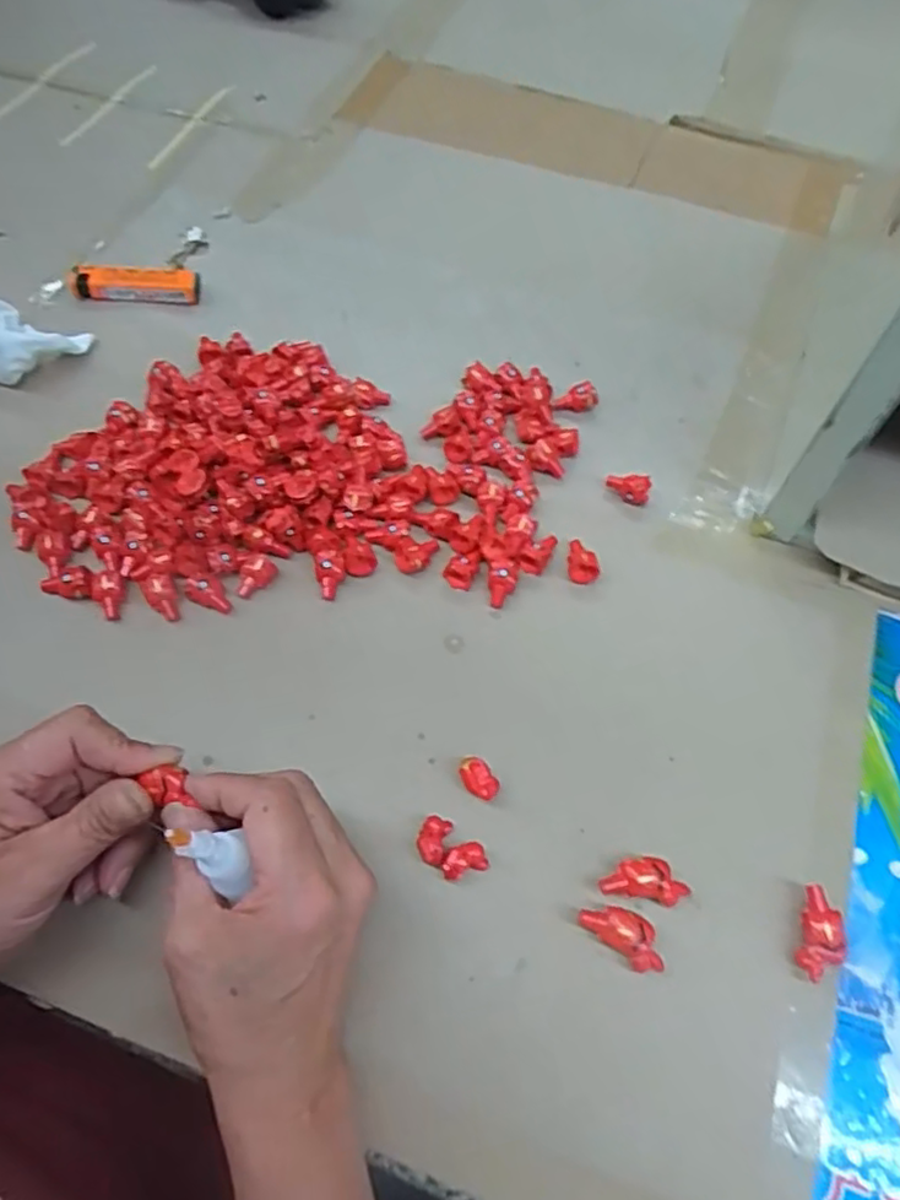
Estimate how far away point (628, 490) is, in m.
0.441
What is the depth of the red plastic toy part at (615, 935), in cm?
33.0
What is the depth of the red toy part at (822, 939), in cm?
33.2
